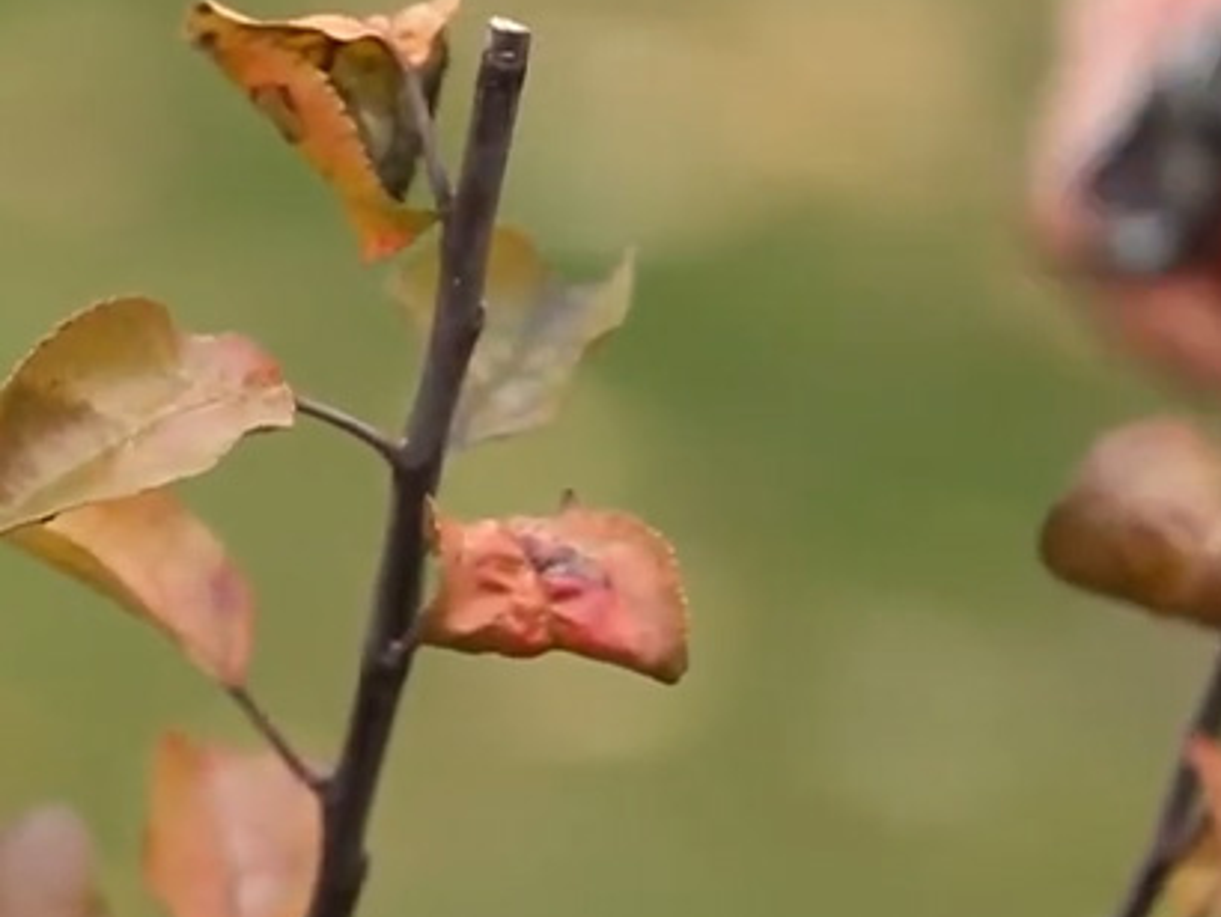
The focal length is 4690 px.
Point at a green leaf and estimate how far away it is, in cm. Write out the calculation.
Pixel: (522, 331)
Endpoints: (454, 433), (629, 251)
Apparent span = √((629 - 454)² + (433 - 251)²) = 252 px
Actual span ≈ 4.0 cm
Distance = focal length × actual span / apparent span = 4690 × 4.0 / 252 = 74.4 cm
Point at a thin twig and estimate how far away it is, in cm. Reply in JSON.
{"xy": [1174, 829], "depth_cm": 82.4}
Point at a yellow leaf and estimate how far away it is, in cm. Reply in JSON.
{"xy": [1204, 537], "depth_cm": 77.0}
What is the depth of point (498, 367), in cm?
74.5
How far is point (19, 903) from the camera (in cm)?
78.9
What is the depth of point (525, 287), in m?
0.751
